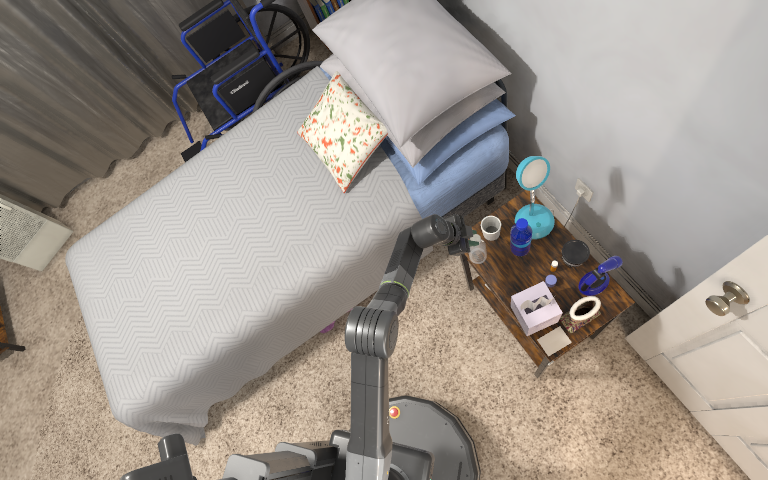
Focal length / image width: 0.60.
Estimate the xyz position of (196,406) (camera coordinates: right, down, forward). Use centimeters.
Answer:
(-85.0, 75.5, 212.3)

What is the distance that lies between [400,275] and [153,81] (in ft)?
7.727

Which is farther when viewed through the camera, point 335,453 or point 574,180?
point 574,180

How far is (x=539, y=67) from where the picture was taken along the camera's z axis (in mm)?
1612

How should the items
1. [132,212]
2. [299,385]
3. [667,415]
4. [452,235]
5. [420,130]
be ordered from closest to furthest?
[452,235] < [420,130] < [667,415] < [132,212] < [299,385]

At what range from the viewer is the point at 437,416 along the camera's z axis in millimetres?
1855

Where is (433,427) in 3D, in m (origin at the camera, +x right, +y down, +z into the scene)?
(0.195, 0.738, 1.844)

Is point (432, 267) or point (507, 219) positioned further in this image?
point (432, 267)

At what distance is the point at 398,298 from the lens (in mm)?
1096

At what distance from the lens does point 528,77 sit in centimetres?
172.1

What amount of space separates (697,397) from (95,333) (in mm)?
2367

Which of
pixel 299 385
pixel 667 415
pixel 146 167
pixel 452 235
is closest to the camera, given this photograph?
pixel 452 235

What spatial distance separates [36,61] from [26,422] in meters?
1.922

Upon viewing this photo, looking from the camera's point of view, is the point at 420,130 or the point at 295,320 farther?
the point at 295,320

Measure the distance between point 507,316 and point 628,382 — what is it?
0.556 m

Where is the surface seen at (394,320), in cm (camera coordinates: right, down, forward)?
(2.2, 17.2, 100.3)

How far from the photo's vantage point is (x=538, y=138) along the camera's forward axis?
1.960 metres

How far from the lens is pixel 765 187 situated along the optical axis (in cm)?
107.2

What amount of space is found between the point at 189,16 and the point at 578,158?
216.5 cm

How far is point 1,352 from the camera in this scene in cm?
265.0

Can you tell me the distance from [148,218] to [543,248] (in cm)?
167.1

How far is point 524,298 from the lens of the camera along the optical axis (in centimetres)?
141.6

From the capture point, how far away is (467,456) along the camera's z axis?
1.780 meters
